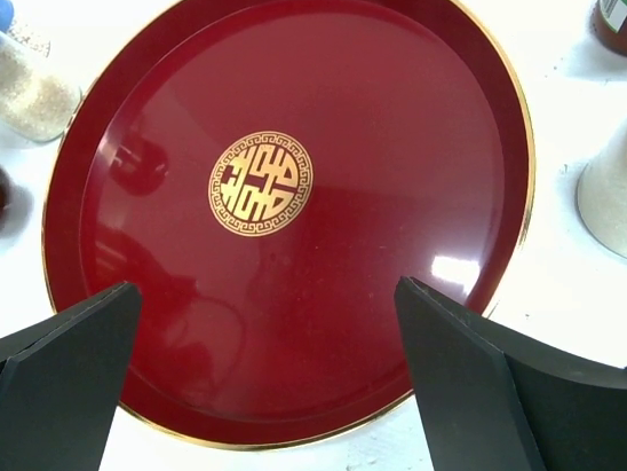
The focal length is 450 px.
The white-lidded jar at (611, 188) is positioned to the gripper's right.
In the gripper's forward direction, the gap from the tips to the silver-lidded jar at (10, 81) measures 20.0cm.
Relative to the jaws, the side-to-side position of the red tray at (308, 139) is 2.3cm right.
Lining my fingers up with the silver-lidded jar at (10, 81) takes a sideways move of 18.3cm left.
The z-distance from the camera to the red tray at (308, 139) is 27.9cm.
